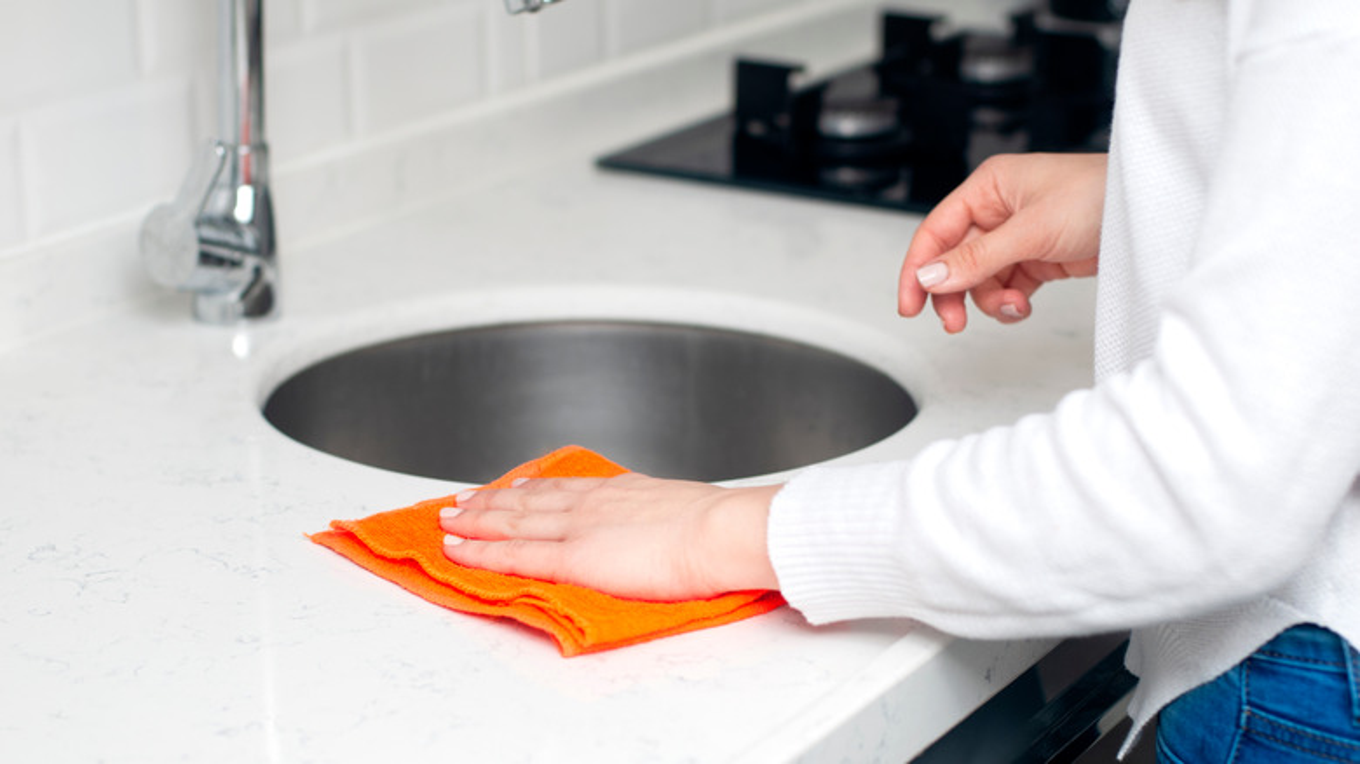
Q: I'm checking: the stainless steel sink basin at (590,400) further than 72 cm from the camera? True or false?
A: true
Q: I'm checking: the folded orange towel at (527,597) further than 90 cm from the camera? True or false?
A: true
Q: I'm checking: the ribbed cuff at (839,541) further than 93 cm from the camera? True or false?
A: true
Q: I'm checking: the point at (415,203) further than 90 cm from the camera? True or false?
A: true
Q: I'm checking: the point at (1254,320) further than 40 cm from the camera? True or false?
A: true
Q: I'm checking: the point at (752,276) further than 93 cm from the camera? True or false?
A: true
